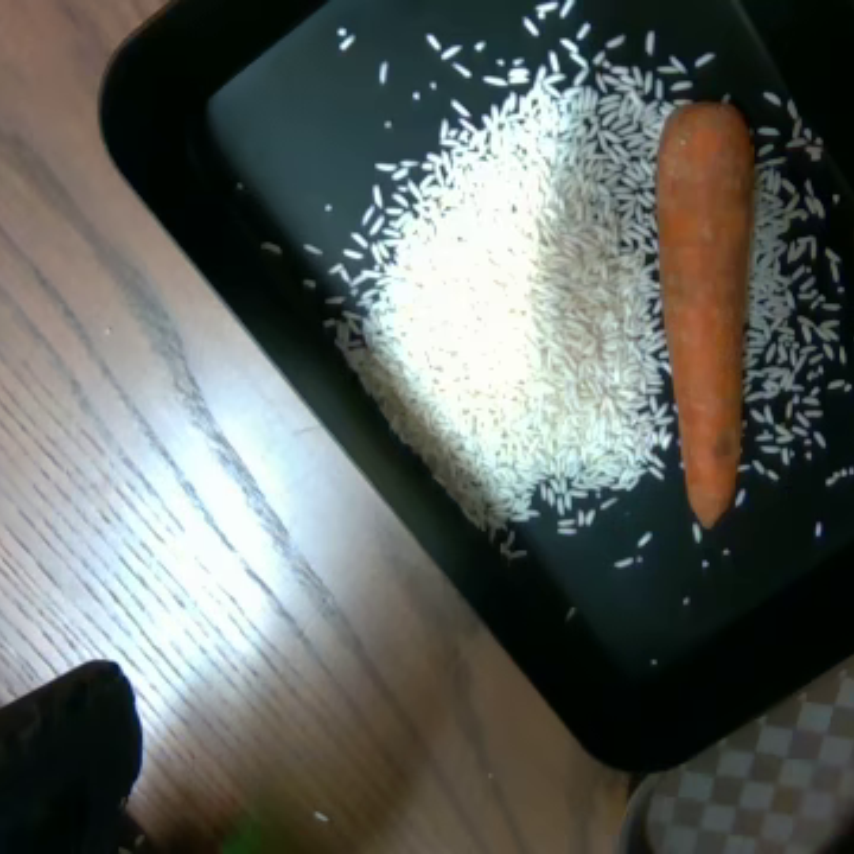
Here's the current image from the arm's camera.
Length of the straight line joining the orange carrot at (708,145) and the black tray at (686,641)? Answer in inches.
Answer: Best guess: 6.8 inches.
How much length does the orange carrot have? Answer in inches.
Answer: Probably 5.4 inches.
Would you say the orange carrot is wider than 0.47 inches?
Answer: yep
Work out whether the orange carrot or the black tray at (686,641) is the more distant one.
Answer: I'd go with the black tray.
